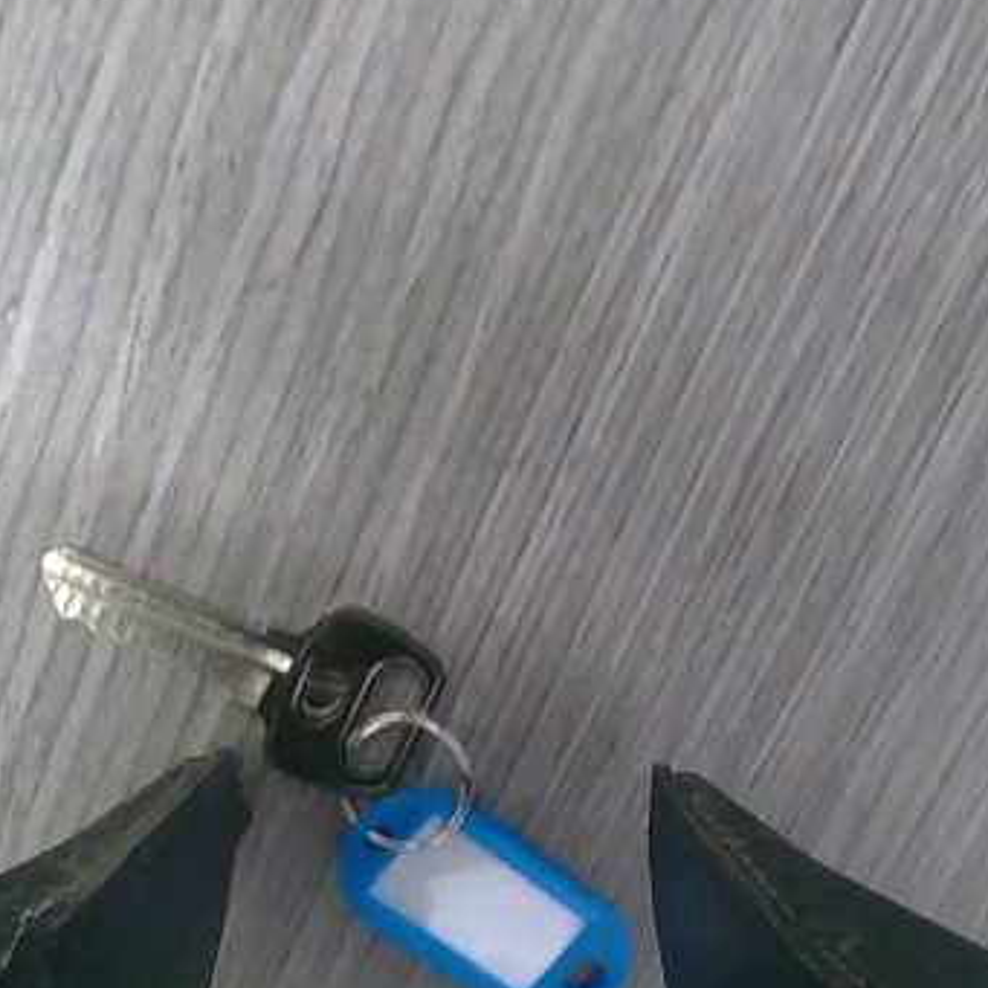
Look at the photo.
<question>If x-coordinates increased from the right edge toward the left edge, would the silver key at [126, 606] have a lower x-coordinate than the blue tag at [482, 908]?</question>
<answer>no</answer>
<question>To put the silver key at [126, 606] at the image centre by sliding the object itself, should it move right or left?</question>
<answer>right</answer>
